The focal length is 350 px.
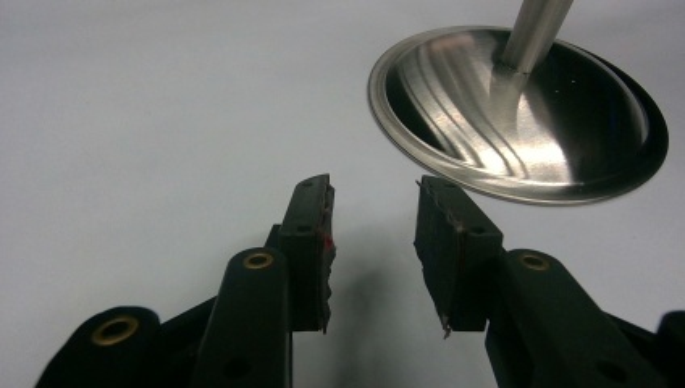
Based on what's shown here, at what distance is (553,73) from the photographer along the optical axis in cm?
18.8

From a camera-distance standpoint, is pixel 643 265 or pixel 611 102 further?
pixel 611 102

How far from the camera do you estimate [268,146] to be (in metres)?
0.163

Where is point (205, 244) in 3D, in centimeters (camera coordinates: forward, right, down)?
(13.1, -5.1, 1.9)

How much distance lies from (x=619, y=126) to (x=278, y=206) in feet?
0.533

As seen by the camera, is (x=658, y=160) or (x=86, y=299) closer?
(x=86, y=299)

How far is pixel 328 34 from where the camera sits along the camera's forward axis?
0.229 m

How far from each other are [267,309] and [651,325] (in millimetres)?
125

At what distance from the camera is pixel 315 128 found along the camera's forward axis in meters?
0.171

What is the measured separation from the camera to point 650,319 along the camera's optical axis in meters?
0.113

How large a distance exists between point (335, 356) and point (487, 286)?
2.26 inches

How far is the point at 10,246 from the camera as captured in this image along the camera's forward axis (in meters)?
0.130

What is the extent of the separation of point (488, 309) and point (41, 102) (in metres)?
0.232

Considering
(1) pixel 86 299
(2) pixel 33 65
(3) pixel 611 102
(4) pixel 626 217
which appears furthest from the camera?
(2) pixel 33 65

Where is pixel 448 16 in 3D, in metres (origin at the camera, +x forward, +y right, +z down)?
(0.246, 0.074, -0.125)

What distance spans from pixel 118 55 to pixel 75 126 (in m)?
0.066

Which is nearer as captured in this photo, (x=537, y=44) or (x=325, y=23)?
(x=537, y=44)

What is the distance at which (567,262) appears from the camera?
12.6 centimetres

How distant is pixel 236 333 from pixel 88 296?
0.097 meters

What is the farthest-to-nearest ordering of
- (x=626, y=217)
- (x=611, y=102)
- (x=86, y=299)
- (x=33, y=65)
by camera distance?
(x=33, y=65) → (x=611, y=102) → (x=626, y=217) → (x=86, y=299)

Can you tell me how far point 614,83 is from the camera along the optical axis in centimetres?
18.5

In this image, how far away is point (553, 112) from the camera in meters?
0.169

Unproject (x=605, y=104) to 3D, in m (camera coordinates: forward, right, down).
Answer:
(0.174, 0.131, -0.045)
